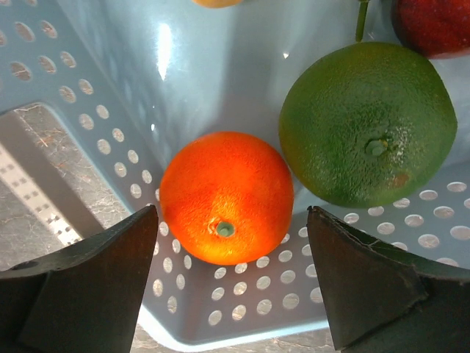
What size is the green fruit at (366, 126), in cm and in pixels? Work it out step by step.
True size ≈ 7.2 cm
Edge pixels: (331, 54), (402, 197)
Apparent size = sqrt((402 - 331)^2 + (197 - 54)^2) = 160 px
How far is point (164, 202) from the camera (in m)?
0.147
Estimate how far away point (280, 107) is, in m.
0.167
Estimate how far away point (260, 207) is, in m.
0.135
